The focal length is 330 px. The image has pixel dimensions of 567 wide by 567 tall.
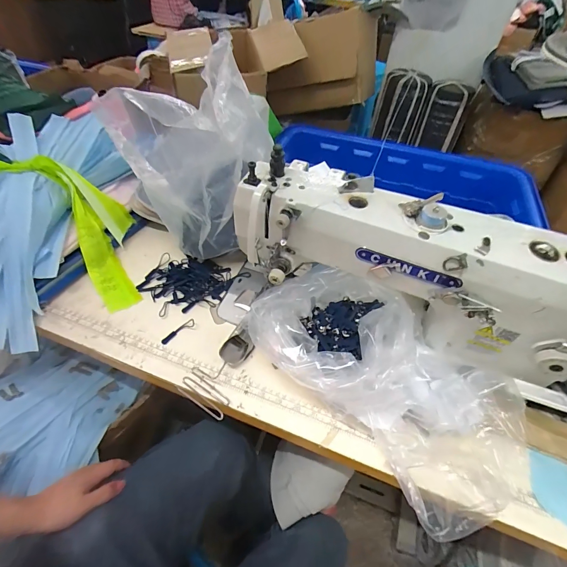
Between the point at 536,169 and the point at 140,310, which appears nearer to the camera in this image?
the point at 140,310

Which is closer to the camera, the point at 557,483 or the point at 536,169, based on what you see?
the point at 557,483

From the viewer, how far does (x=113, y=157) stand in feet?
1.913

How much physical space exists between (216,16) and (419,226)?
187.9cm

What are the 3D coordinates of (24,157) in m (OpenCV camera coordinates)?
(-0.418, -0.203, 0.526)

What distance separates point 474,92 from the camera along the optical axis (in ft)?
4.245

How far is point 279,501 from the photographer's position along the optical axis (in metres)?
0.551

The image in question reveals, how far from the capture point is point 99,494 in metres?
0.493

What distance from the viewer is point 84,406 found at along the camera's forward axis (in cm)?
64.0

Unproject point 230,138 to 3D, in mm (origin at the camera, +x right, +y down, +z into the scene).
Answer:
(-64, -177, 397)

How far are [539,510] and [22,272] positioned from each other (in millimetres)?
718

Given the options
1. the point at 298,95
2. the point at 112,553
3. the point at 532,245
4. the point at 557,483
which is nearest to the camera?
the point at 532,245

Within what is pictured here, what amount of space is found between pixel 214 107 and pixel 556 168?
1.526 meters

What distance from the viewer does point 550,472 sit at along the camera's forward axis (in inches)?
15.77

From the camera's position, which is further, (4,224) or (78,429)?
(78,429)

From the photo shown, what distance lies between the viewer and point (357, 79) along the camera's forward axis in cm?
121.6

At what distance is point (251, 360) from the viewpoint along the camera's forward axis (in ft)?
1.590

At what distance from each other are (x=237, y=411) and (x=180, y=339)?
0.466 ft

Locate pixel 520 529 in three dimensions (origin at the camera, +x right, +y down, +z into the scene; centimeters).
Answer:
(26.8, 27.9, 37.1)

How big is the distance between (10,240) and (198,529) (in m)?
0.538

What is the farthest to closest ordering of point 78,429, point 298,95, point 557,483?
point 298,95, point 78,429, point 557,483

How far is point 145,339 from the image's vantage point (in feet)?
1.611

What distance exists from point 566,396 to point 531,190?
95.9 centimetres
